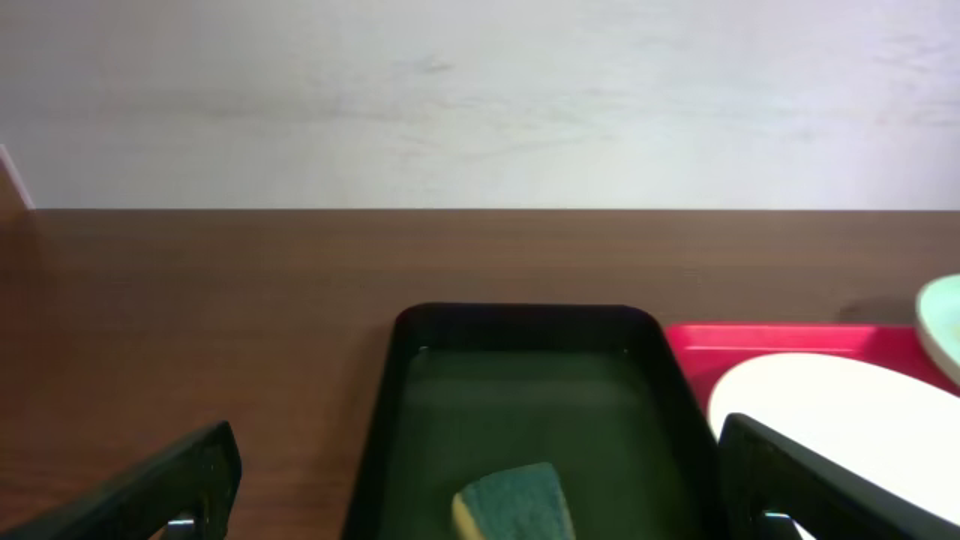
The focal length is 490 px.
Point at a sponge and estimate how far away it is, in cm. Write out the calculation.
Pixel: (512, 504)
Edges: (453, 501), (564, 501)
Span in the image = 564 - 453 = 111 px
True span ≈ 5.4 cm
Distance from the camera = focal length · true span / span in the image = 490 · 5.4 / 111 = 23.8 cm
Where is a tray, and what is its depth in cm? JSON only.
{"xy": [521, 384], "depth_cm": 34.3}
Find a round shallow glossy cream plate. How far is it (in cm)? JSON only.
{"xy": [861, 413], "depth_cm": 32.1}
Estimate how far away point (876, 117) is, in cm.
57.9
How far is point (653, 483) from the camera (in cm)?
27.5
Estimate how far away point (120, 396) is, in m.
0.333
